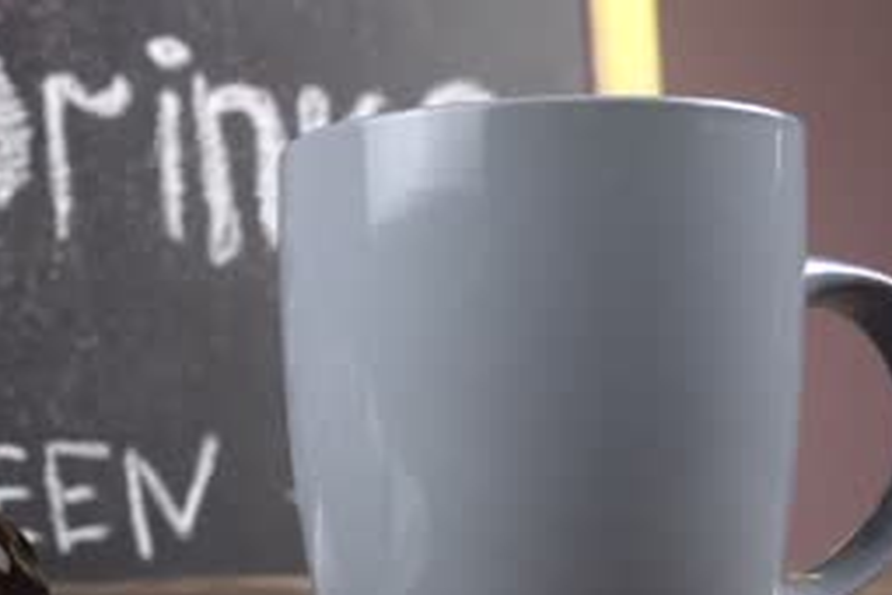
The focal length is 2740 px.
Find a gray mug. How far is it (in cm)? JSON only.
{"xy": [575, 435], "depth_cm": 39.9}
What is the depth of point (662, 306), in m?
0.399
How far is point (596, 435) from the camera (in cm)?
39.9
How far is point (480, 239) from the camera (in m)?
0.401
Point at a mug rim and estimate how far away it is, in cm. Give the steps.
Pixel: (561, 103)
Edge pixels: (295, 138), (802, 120)
Span in the image = √((802 - 295)² + (138 - 120)²) = 507 px
Physical span ≈ 7.4 cm
Depth = focal length × physical span / span in the image = 2740 × 7.4 / 507 = 40.0 cm
